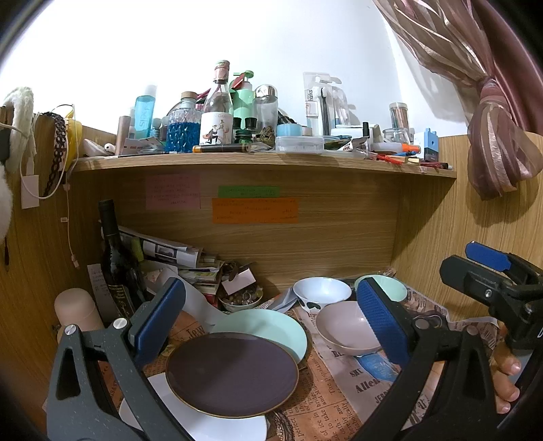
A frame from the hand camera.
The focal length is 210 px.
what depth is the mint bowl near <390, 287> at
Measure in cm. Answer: 48.7 cm
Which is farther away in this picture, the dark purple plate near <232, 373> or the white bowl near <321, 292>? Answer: the white bowl
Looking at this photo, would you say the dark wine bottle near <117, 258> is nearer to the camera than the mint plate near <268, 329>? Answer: yes
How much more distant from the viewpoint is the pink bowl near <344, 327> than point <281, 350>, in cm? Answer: 8.1 cm
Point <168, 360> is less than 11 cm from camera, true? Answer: no
